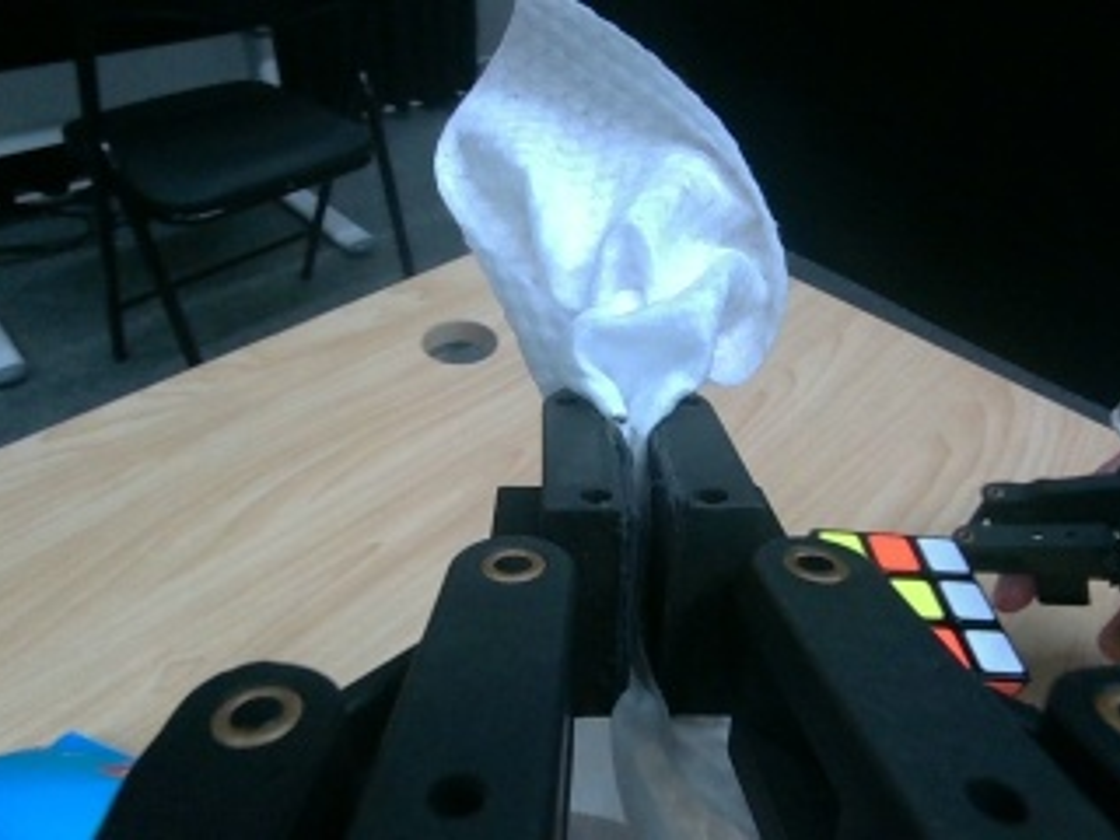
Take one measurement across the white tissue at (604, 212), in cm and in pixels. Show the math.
True span ≈ 4.2 cm
Endpoints: (488, 270), (736, 147)
Span in pixels = √((736 − 488)² + (270 − 147)²) = 277 px
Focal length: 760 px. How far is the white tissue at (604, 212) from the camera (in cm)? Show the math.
Depth = focal length × true span ÷ span in pixels = 760 × 4.2 ÷ 277 = 11.5 cm
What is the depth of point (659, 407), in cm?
10.1
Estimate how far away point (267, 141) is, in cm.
113.5
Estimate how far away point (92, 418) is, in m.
0.431
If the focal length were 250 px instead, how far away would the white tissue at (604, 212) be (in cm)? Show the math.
Depth = focal length × true span ÷ span in pixels = 250 × 4.2 ÷ 277 = 3.8 cm
